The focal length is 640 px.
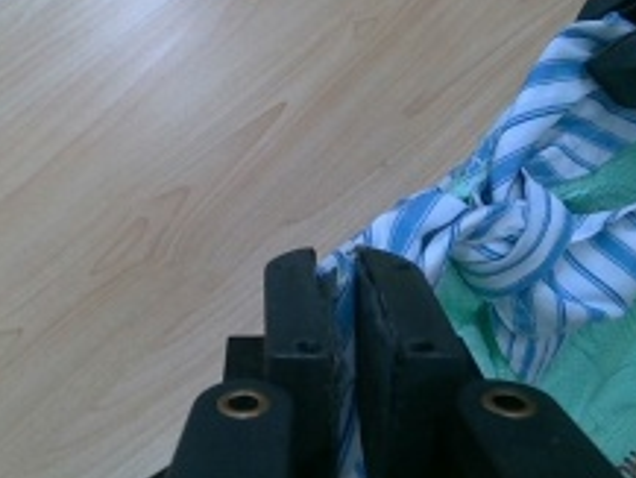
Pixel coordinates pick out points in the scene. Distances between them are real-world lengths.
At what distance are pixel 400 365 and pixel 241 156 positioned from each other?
0.250 m

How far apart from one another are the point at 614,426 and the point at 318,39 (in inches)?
9.54

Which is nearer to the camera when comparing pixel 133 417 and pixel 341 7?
pixel 133 417

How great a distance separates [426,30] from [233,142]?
13.2 centimetres

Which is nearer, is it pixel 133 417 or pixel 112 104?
pixel 133 417

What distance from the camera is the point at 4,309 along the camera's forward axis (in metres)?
0.264

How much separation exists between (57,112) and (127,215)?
7.8 centimetres

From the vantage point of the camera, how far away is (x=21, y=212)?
0.954 feet

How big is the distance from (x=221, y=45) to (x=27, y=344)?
0.631ft

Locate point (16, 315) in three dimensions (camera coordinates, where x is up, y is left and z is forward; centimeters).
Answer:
(-3.3, 13.0, 26.3)

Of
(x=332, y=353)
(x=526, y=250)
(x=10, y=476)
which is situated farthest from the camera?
(x=10, y=476)

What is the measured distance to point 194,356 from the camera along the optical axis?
0.258m

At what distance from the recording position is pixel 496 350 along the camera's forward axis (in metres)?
0.144

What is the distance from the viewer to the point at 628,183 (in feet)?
0.498

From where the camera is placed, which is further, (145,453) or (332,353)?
(145,453)

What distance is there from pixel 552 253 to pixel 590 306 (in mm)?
14

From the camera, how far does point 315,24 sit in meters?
0.365

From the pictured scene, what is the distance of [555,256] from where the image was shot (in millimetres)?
123

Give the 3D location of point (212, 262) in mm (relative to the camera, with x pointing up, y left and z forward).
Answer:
(-11, 47, 282)

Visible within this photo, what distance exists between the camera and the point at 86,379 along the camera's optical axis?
25.0cm

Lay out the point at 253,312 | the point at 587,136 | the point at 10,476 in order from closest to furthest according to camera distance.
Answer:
1. the point at 587,136
2. the point at 10,476
3. the point at 253,312

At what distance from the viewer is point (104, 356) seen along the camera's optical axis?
25.6 centimetres

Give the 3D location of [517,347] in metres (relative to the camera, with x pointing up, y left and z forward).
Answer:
(-0.023, -0.042, 0.136)
